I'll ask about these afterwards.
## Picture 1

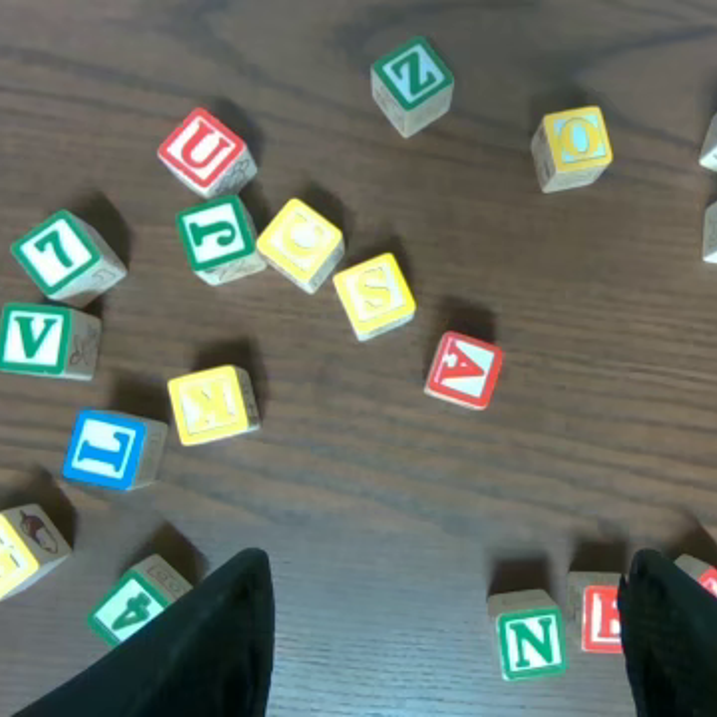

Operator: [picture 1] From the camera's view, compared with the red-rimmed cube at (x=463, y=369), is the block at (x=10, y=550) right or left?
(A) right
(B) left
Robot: B
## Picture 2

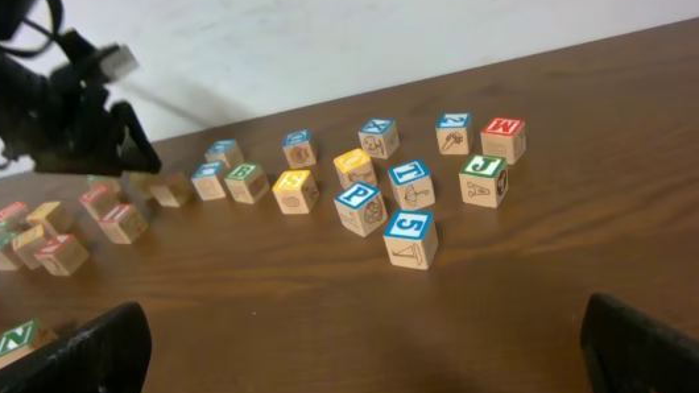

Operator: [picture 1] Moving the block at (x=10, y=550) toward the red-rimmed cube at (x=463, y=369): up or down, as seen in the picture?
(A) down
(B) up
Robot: B
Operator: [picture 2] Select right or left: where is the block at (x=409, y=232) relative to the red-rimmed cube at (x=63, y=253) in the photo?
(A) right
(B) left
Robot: A
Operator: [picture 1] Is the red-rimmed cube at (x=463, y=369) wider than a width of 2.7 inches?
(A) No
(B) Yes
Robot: A
